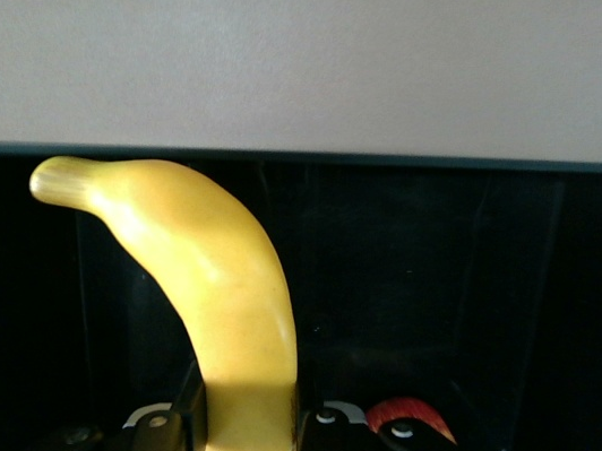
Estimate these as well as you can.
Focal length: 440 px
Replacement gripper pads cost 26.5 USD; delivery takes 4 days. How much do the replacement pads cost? 26.5 USD
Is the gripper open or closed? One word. Closed
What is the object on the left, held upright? A yellow banana
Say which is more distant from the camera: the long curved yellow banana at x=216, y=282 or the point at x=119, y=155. The point at x=119, y=155
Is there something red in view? Yes, at the bottom
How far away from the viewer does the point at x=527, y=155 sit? 28.3 centimeters
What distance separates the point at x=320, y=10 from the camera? 24.6 centimeters
